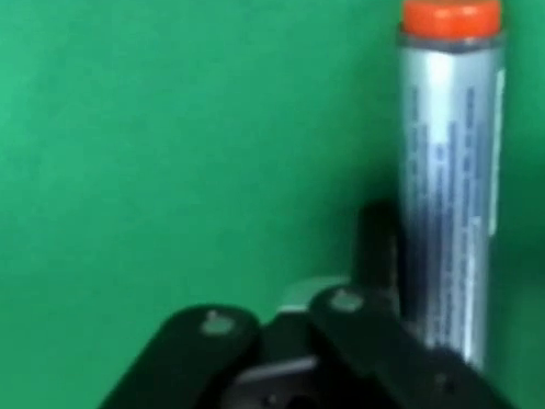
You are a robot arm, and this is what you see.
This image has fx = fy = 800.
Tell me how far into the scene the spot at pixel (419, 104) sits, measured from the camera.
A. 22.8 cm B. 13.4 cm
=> B
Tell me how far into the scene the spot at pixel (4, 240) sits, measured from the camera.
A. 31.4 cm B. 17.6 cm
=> B
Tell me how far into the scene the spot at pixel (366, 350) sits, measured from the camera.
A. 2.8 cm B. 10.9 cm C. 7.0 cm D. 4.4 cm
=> B
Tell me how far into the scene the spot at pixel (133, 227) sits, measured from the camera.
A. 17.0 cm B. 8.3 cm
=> A
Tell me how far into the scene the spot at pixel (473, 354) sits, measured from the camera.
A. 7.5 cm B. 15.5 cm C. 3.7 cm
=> B
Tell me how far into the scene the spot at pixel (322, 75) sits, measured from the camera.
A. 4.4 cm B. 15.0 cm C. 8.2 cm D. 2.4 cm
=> B
